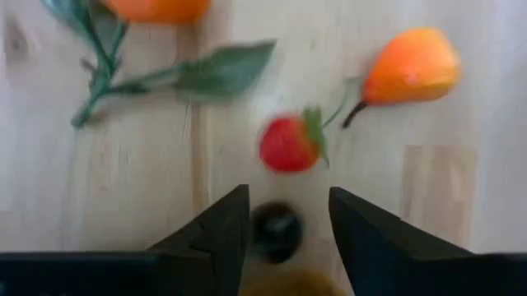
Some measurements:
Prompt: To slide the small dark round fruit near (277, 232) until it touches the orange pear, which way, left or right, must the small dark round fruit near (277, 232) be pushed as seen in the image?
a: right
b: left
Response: a

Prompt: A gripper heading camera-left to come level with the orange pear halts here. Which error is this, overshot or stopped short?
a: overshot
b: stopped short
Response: a

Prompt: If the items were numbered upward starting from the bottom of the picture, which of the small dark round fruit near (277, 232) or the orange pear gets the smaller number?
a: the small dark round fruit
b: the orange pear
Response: a

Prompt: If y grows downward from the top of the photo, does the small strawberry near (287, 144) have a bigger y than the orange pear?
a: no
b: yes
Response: b

